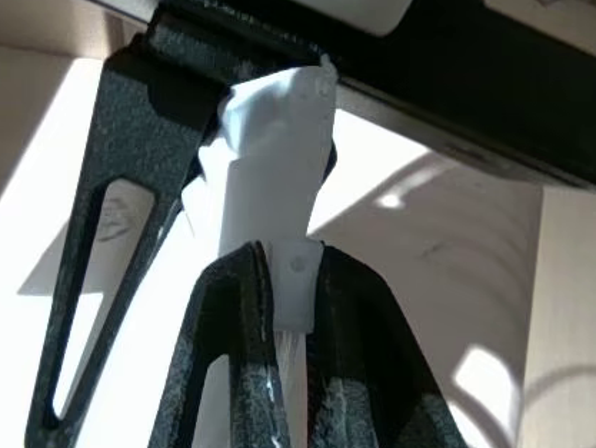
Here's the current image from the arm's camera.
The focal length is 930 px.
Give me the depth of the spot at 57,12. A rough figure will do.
Roughly 39 centimeters from the viewpoint.
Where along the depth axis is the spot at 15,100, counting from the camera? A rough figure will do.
38 centimeters, roughly.
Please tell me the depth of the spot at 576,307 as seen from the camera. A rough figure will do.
Estimated at 127 centimeters.
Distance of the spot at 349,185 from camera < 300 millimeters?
no
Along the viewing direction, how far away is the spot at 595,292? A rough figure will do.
Around 129 centimeters.
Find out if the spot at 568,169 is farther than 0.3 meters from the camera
no
